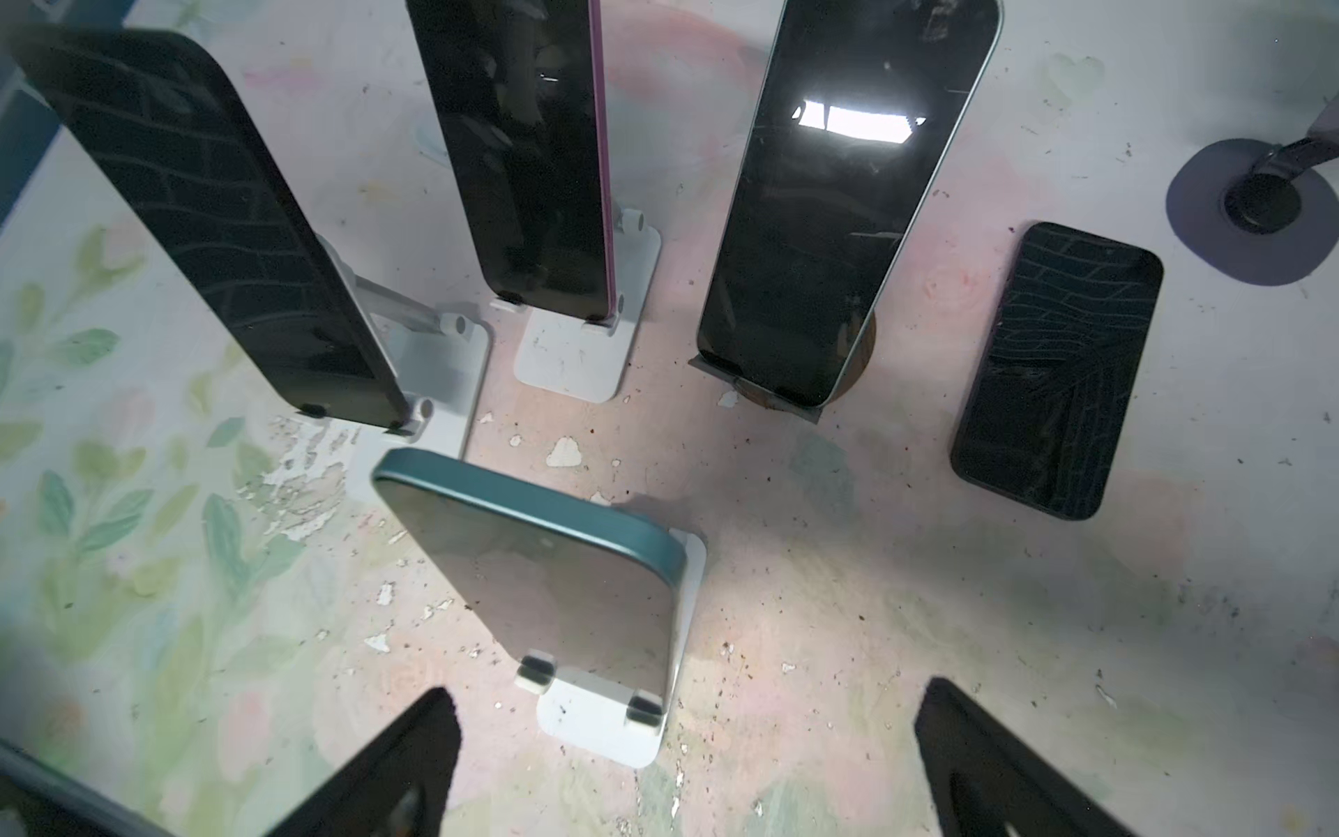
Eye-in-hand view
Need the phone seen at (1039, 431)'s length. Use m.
Roughly 0.148 m.

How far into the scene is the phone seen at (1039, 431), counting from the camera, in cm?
Roughly 24.9 cm.

